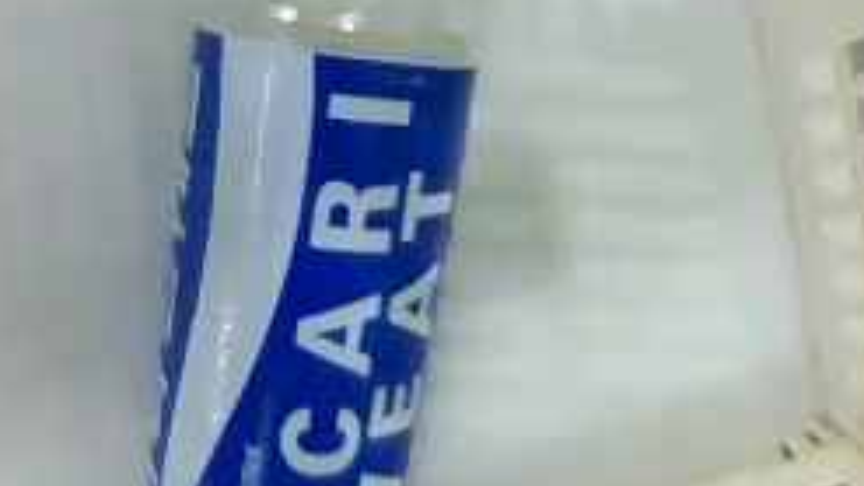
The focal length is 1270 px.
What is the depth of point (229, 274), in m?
0.225
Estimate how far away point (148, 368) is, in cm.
27.0
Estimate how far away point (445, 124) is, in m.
0.222
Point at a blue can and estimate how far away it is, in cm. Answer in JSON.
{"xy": [323, 120], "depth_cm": 21.6}
